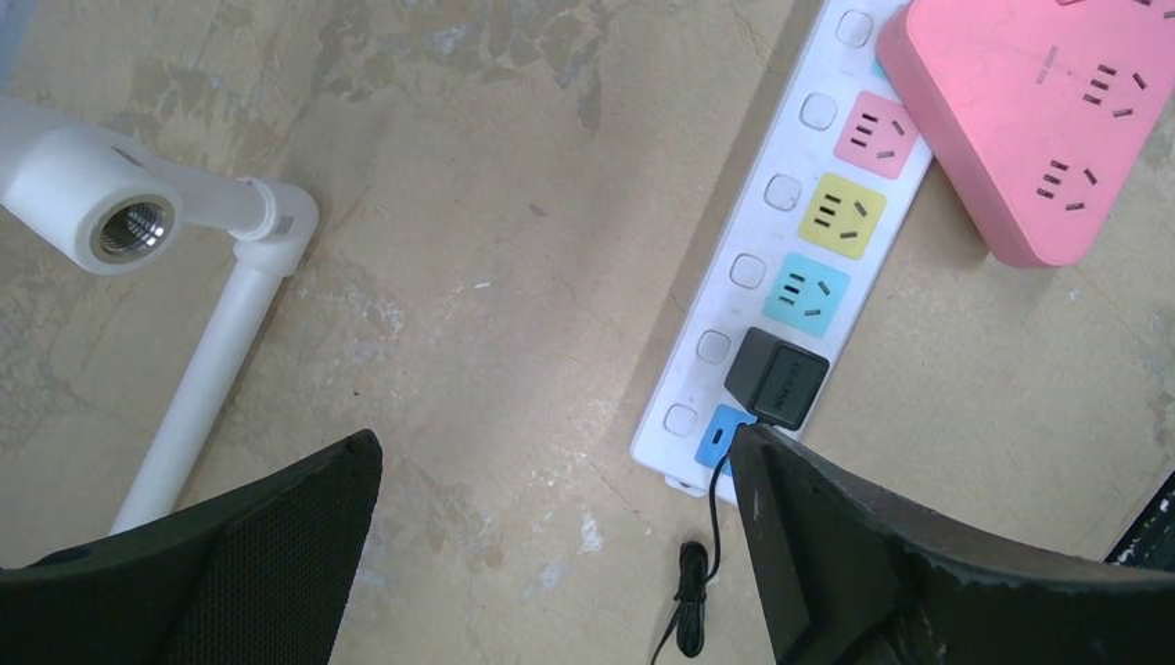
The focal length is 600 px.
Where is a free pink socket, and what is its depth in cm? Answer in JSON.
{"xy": [875, 146], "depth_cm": 28.7}
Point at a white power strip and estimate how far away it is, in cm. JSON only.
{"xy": [838, 172], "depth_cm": 29.0}
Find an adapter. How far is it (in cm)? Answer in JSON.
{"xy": [1034, 79], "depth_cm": 25.0}
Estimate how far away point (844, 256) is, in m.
0.294
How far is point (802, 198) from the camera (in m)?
0.293
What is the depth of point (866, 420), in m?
0.331
